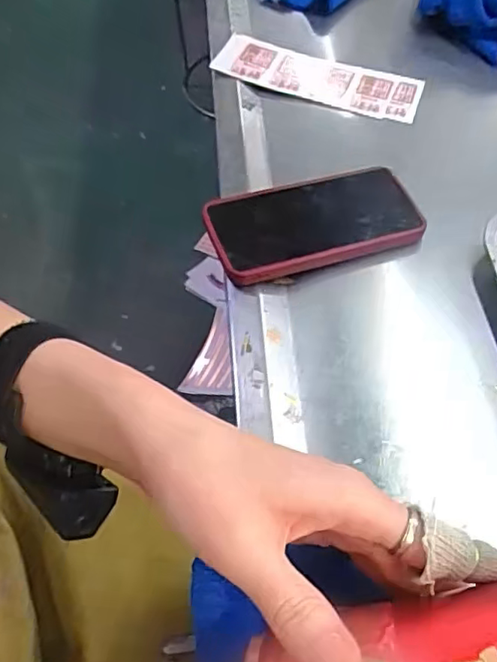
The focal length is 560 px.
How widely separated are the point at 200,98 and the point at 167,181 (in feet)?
0.937

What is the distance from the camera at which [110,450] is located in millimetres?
246

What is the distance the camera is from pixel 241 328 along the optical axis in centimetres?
41.5

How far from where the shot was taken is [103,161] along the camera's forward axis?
68.05 inches

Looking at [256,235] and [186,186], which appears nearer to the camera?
[256,235]

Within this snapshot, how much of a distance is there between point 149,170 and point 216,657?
1.586 meters

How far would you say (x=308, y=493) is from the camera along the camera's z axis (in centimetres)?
20.9

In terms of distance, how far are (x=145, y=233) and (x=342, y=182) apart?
46.54 inches

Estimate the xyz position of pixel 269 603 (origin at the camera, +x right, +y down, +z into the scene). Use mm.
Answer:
(7, 96, 184)

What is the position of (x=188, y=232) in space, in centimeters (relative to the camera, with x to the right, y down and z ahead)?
(-14.8, -24.2, 160.3)

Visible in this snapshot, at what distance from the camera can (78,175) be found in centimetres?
171.3

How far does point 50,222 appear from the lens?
164.2 centimetres

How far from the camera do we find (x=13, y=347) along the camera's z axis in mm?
280

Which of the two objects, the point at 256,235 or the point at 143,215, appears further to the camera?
the point at 143,215

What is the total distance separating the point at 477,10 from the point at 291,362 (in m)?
0.479

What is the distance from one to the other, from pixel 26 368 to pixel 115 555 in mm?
167

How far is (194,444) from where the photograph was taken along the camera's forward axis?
22.1cm

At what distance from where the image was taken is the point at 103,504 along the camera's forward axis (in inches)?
11.71

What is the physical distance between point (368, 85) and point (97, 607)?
54.0 centimetres

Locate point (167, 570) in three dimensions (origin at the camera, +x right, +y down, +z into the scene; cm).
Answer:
(-5.4, 16.3, 36.5)
